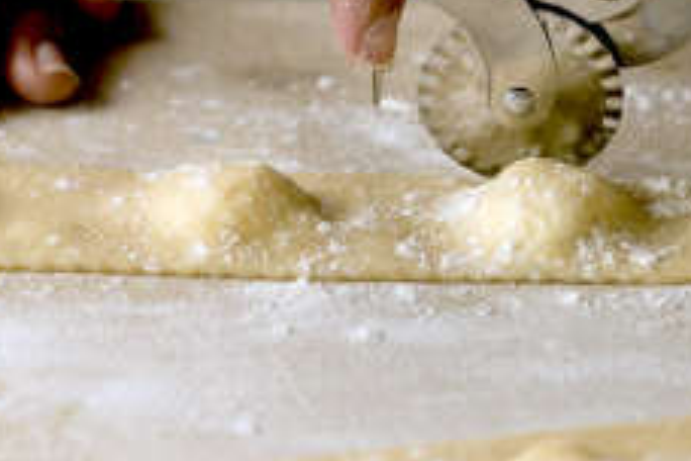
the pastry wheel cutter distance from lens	487 mm
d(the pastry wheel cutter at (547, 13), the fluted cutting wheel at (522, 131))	23 mm
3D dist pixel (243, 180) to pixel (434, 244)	36 mm
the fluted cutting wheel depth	495 mm
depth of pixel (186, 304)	466 mm
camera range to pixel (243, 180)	483 mm
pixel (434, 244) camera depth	481 mm
